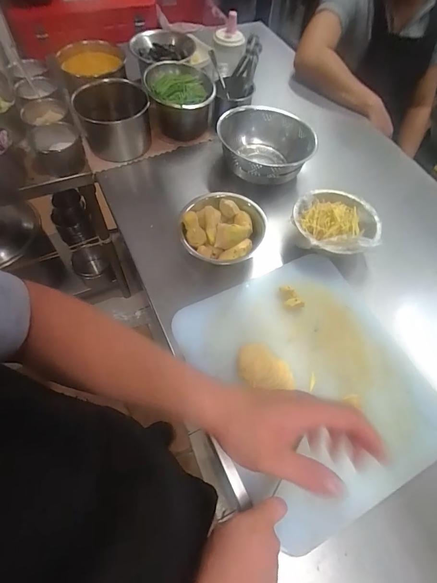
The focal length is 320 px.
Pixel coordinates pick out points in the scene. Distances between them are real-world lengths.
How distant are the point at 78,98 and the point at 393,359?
0.90 m

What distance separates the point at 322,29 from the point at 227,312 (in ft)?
3.15

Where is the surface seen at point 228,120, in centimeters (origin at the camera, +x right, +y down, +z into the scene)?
(2.5, -41.9, 79.2)

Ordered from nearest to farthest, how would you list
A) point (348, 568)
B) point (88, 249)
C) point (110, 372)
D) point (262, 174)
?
1. point (110, 372)
2. point (348, 568)
3. point (262, 174)
4. point (88, 249)

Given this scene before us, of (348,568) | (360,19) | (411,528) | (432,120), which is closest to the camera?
(348,568)

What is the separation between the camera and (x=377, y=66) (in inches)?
43.12

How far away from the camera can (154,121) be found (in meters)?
0.81

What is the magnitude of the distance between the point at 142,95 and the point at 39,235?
71.9 centimetres

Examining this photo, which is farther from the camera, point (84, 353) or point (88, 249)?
point (88, 249)

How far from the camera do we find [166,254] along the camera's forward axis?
0.70 m

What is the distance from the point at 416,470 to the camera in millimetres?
463

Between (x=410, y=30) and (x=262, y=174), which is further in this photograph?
(x=410, y=30)

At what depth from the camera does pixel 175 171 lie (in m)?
0.80

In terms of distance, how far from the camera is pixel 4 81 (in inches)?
37.64

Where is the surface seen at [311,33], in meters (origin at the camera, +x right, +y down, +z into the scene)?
(0.281, -0.781, 0.977)

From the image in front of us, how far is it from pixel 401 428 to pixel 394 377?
7.7 centimetres

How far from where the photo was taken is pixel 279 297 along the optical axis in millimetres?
589

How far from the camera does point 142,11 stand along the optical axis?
1.54 meters

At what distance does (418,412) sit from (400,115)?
1.19 metres

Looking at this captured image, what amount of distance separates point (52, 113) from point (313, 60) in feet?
2.54

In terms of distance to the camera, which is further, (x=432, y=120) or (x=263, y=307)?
(x=432, y=120)

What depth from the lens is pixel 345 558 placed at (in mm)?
437

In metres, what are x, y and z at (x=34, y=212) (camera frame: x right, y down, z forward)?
(-0.673, -0.290, 1.184)
